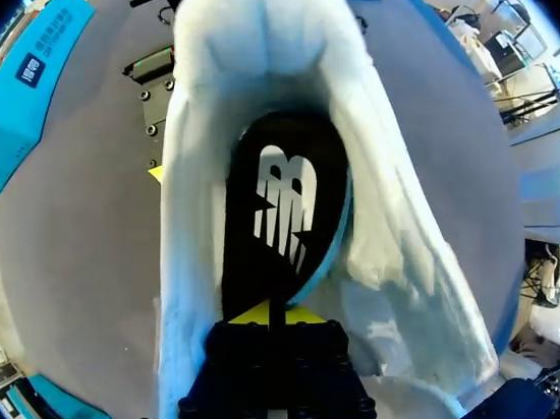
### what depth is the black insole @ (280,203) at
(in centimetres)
About 9.9 centimetres.

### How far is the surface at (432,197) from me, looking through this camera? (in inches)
About 5.7 inches.

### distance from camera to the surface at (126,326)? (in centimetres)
About 13.3 centimetres.

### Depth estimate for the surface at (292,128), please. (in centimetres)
About 9.5 centimetres.

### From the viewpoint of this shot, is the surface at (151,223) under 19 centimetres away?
Yes.

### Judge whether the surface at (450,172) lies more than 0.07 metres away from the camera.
Yes.

